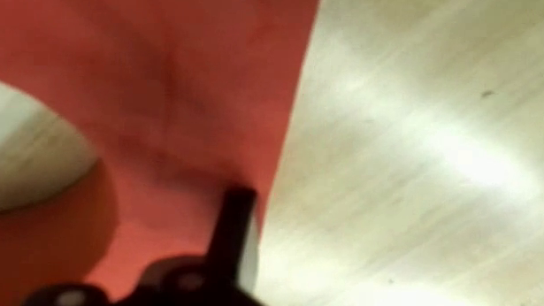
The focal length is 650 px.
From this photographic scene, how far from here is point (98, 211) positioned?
0.174 m

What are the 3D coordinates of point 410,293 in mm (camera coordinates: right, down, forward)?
(56, 56, 257)

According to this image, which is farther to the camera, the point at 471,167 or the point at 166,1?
the point at 471,167

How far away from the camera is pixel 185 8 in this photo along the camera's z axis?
118mm

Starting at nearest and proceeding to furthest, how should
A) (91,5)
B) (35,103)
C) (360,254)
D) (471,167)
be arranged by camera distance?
(91,5) < (35,103) < (471,167) < (360,254)

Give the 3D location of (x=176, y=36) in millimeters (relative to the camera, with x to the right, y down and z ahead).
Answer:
(-18, -22, 122)

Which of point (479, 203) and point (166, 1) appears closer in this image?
point (166, 1)

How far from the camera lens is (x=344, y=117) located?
18.8cm

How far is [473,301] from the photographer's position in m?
0.270

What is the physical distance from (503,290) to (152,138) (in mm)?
190

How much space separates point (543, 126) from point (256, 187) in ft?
0.352

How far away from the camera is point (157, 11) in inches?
4.66

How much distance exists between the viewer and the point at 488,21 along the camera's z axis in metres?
0.172

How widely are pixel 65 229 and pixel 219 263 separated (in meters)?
0.076

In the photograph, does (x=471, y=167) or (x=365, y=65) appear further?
(x=471, y=167)

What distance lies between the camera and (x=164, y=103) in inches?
5.18

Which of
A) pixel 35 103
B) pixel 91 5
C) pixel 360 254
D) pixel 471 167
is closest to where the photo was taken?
pixel 91 5

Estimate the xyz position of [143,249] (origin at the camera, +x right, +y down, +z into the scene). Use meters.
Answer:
(-0.031, 0.023, 0.160)

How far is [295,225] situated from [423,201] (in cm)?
4.5

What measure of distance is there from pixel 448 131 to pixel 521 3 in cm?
4.6

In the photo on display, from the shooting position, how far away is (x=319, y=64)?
0.173 meters

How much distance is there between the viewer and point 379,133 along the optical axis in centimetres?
19.5
